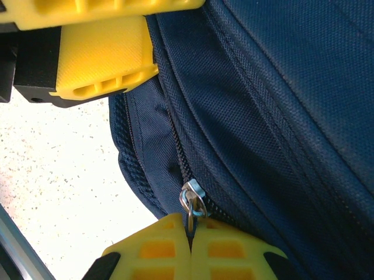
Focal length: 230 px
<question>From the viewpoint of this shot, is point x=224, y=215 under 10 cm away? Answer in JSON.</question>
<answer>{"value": true}</answer>
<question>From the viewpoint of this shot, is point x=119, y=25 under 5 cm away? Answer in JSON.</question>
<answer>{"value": false}</answer>
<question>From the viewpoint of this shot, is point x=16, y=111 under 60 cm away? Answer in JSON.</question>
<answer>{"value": true}</answer>
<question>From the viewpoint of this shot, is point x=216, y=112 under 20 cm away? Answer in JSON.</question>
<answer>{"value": true}</answer>
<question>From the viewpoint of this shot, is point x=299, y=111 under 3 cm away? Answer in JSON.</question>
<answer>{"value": false}</answer>
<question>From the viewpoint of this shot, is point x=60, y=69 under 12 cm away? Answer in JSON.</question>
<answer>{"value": true}</answer>
